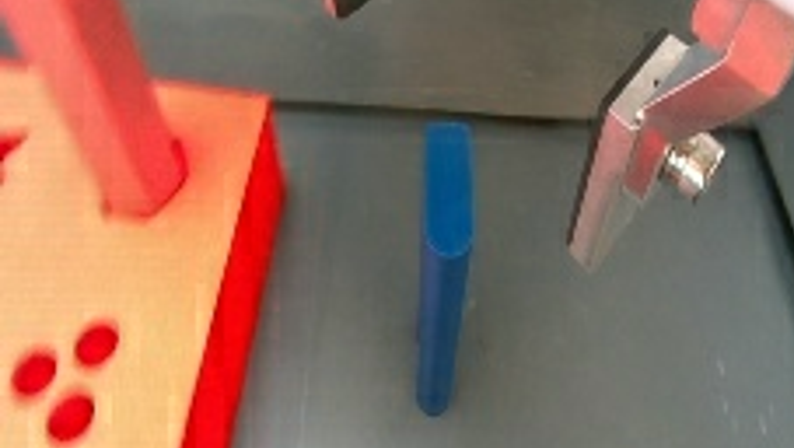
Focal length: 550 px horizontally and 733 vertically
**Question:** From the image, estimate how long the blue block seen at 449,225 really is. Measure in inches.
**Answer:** 4.1 in

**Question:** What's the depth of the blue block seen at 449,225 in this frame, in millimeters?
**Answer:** 164 mm

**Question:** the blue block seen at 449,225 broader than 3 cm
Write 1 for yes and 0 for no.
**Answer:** 0

